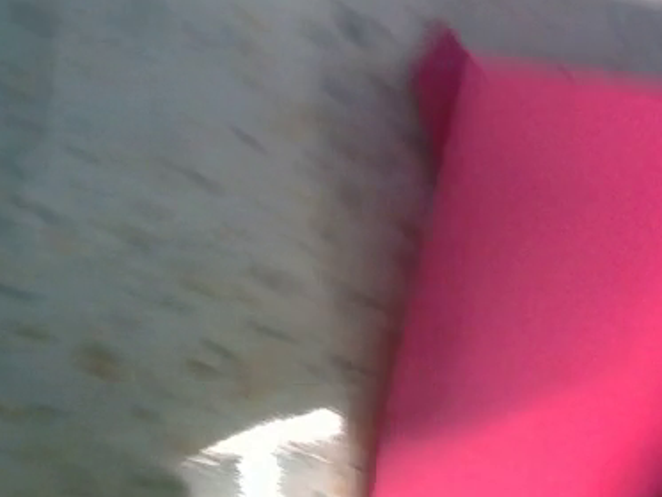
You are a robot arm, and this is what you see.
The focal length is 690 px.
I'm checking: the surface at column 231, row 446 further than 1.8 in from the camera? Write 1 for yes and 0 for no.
1
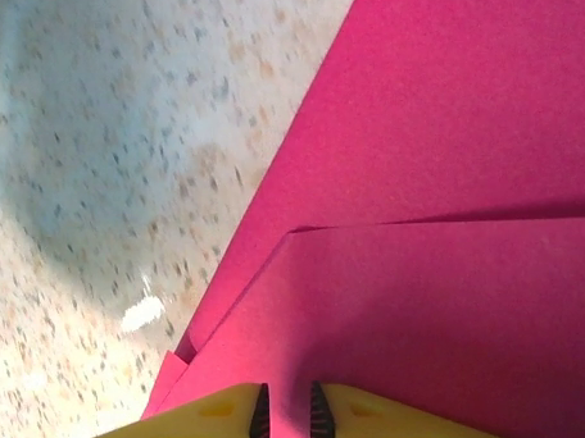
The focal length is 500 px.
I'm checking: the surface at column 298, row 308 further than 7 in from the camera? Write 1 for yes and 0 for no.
0
